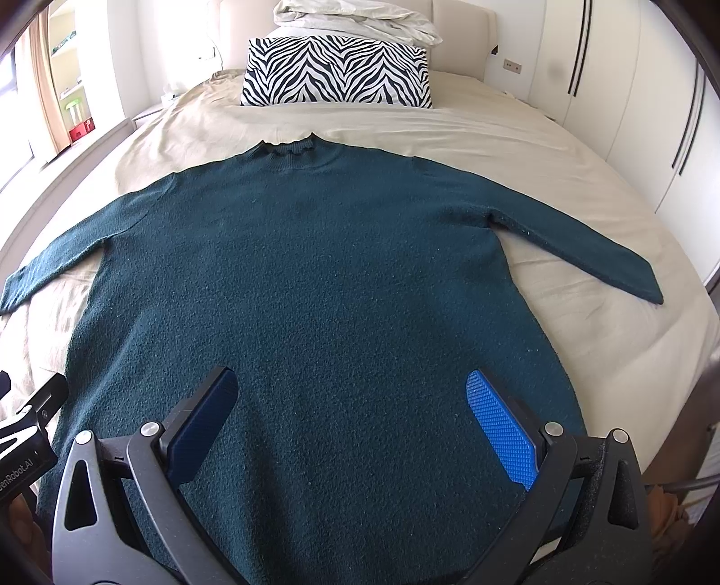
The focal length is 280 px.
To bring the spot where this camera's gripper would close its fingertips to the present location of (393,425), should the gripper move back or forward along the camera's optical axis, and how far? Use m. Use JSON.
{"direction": "forward", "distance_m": 0.044}

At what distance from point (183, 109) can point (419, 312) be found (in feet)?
4.083

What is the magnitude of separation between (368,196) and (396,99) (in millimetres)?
718

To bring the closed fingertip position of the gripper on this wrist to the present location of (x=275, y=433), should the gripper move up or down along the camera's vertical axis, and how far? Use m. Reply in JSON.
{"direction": "down", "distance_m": 0.053}

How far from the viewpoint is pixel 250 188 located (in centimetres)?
39.7

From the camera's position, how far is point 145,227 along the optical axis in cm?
29.2

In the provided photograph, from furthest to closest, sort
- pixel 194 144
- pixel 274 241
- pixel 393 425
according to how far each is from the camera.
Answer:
pixel 194 144
pixel 274 241
pixel 393 425

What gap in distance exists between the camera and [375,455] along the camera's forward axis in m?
0.157

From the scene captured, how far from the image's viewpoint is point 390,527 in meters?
0.122

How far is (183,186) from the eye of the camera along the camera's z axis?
0.383 meters

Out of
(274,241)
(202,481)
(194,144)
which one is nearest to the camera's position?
(202,481)

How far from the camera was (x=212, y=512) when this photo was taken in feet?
0.366

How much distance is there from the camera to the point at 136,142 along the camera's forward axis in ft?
2.101

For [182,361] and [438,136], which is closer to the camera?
[182,361]

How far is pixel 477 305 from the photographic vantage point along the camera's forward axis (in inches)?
10.35

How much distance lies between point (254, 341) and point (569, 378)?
298 mm

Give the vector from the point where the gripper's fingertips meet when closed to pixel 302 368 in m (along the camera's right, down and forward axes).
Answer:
(-0.038, 0.018, 0.063)

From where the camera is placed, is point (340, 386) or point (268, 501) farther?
point (340, 386)

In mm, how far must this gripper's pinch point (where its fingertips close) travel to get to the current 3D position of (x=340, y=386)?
68

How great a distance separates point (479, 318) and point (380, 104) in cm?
82.8

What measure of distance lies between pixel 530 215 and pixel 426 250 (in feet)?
0.722

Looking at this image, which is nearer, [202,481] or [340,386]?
[202,481]

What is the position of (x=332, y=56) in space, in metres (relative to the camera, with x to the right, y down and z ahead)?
(-0.079, -0.860, 0.760)

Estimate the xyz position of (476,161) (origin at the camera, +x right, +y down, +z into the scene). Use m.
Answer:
(0.256, -0.273, 0.504)

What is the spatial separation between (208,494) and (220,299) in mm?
160

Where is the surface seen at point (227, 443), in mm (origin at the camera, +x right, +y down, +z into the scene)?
(-80, 97, 147)

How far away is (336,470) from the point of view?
148 millimetres
